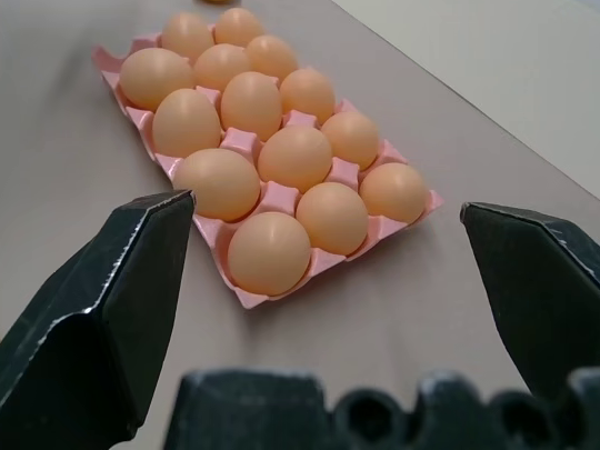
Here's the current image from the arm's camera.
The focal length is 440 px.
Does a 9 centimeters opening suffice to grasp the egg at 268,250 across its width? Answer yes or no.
yes

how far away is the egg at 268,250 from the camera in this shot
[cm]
20.5 centimeters

